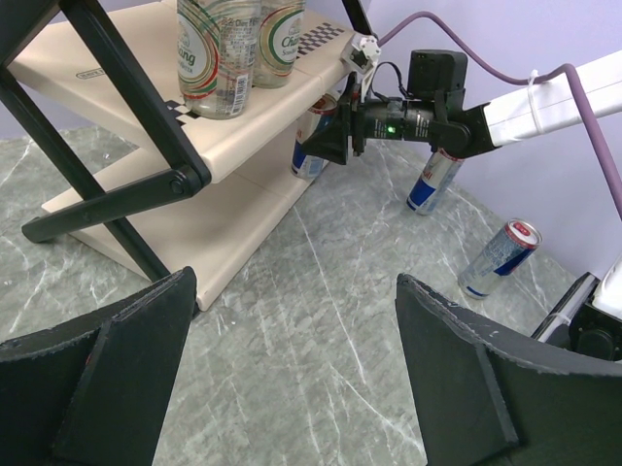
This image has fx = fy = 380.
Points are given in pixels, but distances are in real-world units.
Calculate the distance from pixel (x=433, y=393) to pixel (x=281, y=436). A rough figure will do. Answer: 34 centimetres.
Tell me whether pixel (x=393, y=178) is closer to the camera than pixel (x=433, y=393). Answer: No.
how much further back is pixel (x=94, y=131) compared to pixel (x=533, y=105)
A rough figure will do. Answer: 22 centimetres.
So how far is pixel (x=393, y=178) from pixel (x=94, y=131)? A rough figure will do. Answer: 55 centimetres.
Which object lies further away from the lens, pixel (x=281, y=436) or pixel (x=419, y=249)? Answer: Pixel (x=419, y=249).
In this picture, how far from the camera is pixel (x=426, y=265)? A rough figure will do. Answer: 62 centimetres.
